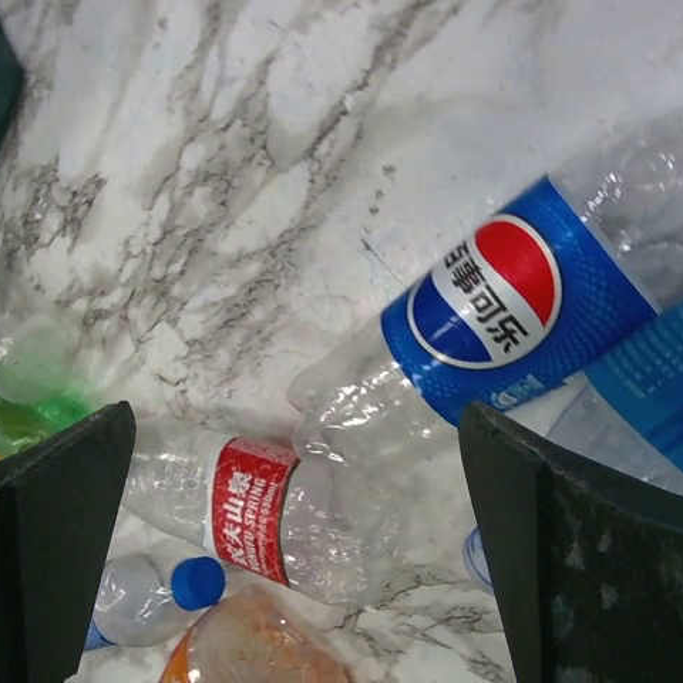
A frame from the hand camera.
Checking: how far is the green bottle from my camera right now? around 40.8 cm
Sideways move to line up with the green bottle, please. left by 22.0 cm
